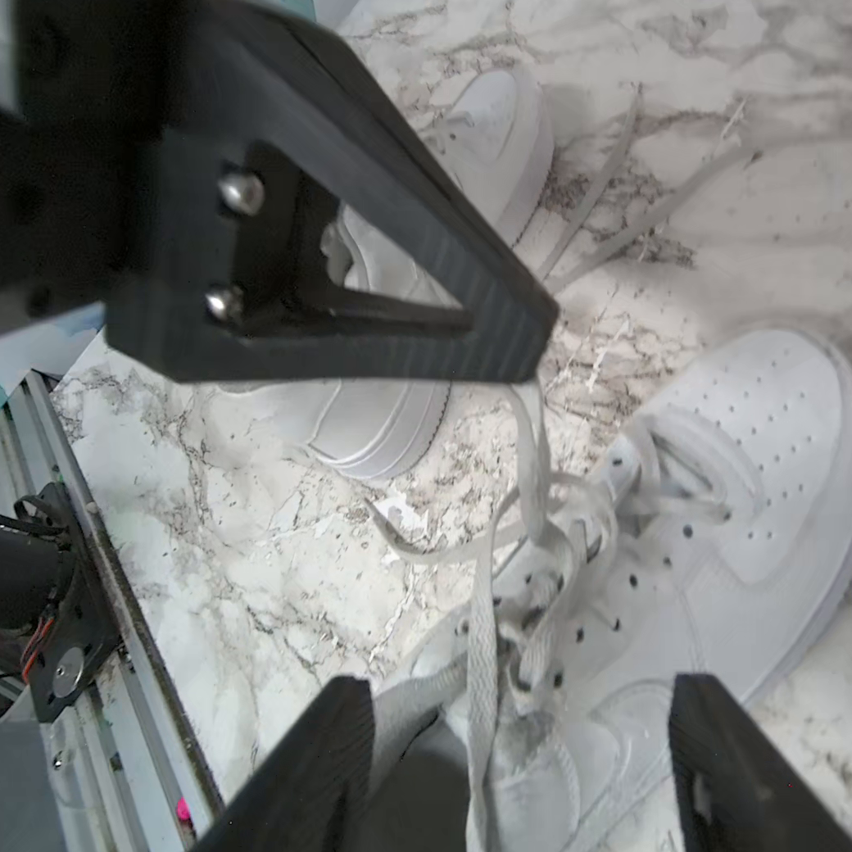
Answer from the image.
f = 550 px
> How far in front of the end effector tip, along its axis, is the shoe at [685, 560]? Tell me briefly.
Around 3.2 inches forward.
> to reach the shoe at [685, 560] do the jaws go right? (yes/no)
yes
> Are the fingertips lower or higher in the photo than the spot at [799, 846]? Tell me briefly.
The fingertips are higher in the photo.
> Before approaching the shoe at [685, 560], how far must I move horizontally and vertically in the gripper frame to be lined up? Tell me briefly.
You'd move 2.3 inches right and 1.6 inches down.
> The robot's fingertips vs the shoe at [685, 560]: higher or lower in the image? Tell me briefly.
The robot's fingertips are lower in the image.
